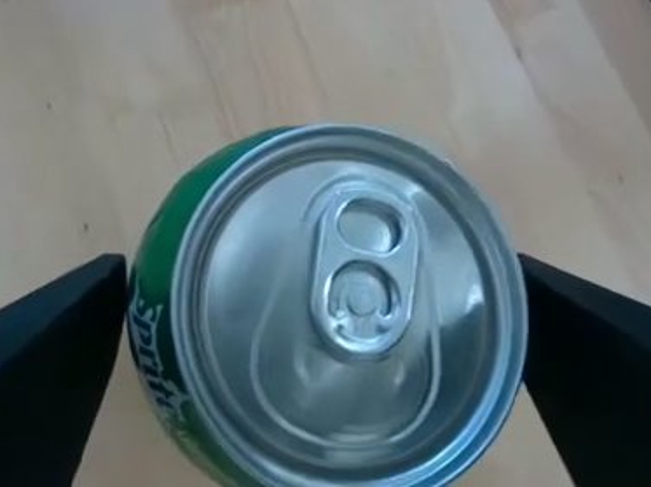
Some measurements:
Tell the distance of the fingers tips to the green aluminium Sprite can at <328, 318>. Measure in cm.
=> 2.3
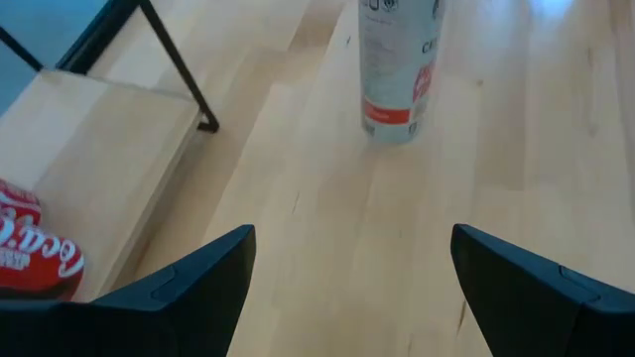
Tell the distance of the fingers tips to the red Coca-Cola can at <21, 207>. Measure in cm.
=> 28.4
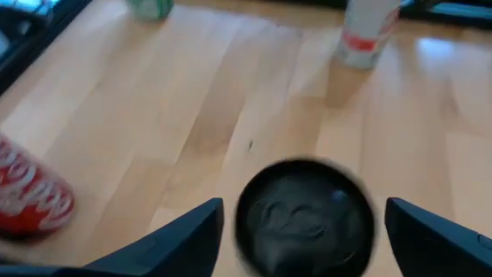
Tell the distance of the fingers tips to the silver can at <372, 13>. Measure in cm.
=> 28.5
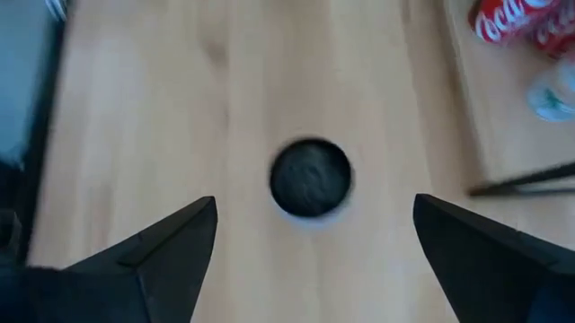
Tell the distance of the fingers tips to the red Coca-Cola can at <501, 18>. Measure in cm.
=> 32.1
